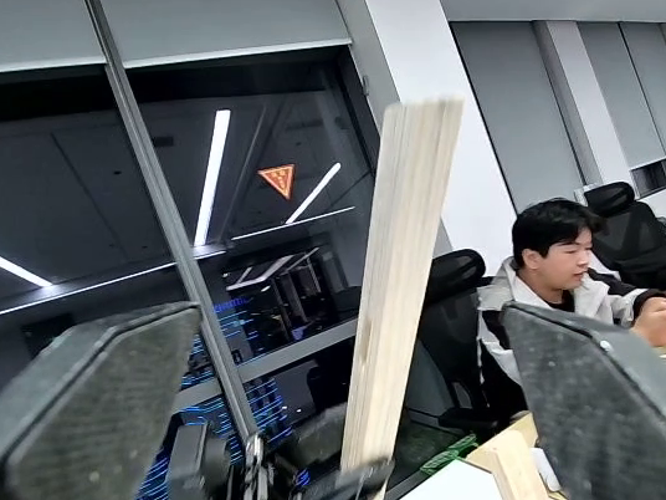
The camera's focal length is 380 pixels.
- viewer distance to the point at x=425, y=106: 13.1 centimetres
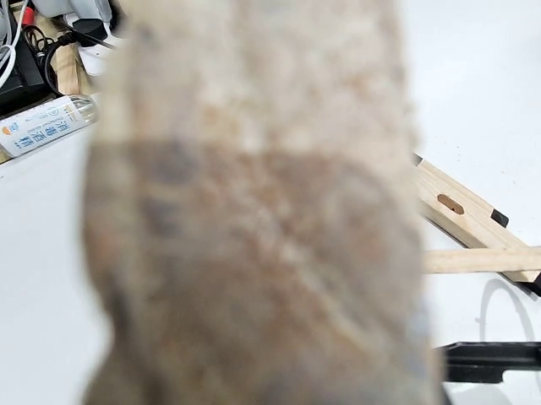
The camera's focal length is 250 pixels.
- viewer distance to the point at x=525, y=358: 11.8 centimetres
